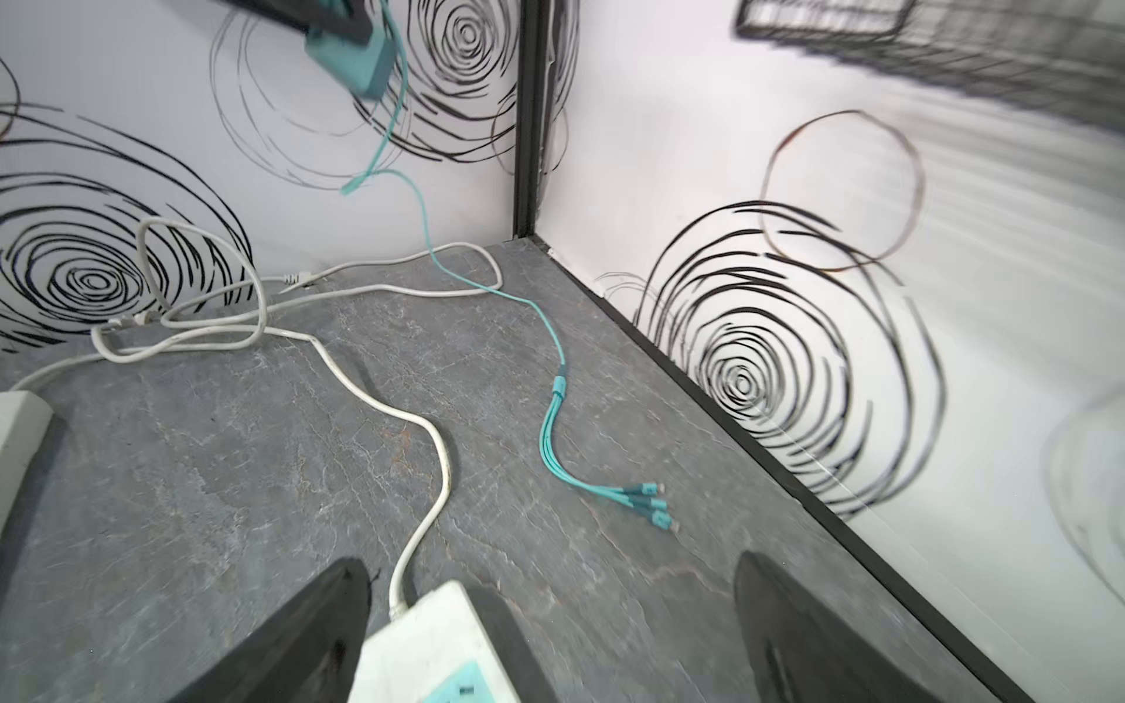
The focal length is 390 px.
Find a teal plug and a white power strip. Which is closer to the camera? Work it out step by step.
Teal plug: at (357, 64), depth ≈ 25.9 cm
White power strip: at (428, 660), depth ≈ 22.8 cm
Compare the depths: 22.8 < 25.9
Closer to the camera: white power strip
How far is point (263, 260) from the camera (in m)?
0.52
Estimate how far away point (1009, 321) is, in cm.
25.9
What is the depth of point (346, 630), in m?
0.09
